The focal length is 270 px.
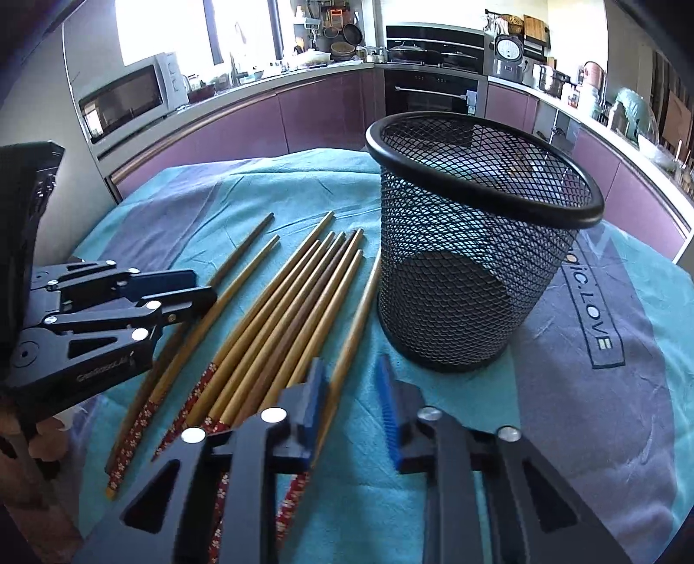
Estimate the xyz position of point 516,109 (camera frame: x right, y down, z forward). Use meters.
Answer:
(1.243, -1.437, 1.298)

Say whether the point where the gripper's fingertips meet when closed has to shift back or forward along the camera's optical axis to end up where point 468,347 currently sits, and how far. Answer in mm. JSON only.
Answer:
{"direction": "back", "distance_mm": 22}

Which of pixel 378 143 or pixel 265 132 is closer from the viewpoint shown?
pixel 378 143

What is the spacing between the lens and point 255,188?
0.229 m

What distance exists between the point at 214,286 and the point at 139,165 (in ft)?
1.793

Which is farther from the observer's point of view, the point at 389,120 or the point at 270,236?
the point at 270,236

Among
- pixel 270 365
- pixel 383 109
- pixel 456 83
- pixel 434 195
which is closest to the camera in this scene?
pixel 434 195

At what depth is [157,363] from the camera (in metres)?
0.129

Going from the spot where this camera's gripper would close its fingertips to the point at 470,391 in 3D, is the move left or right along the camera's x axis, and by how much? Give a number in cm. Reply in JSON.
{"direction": "right", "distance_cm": 5.7}

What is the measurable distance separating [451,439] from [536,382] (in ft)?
0.279

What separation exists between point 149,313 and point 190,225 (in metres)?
0.153

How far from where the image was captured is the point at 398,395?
87 millimetres

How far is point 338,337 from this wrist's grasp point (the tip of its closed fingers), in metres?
0.022

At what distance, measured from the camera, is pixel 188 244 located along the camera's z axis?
199 mm

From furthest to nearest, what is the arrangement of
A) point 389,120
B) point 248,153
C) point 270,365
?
point 248,153
point 270,365
point 389,120

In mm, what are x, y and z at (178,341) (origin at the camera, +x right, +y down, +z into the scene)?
(-107, 25, 140)

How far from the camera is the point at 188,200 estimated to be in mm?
236

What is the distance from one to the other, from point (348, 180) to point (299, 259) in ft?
0.328

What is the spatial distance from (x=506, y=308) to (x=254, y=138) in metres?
0.963

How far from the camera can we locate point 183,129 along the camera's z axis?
0.485 meters

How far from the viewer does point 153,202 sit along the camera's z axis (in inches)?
9.87

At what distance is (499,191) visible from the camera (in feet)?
0.167

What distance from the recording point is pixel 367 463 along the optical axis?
10.0 cm

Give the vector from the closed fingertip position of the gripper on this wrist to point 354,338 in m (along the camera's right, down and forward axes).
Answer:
(0.001, -0.018, 0.005)

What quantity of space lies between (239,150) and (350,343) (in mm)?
855

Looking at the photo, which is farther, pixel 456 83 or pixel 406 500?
pixel 456 83

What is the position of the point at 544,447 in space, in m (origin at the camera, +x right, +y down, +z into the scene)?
(0.095, 0.071, 0.090)
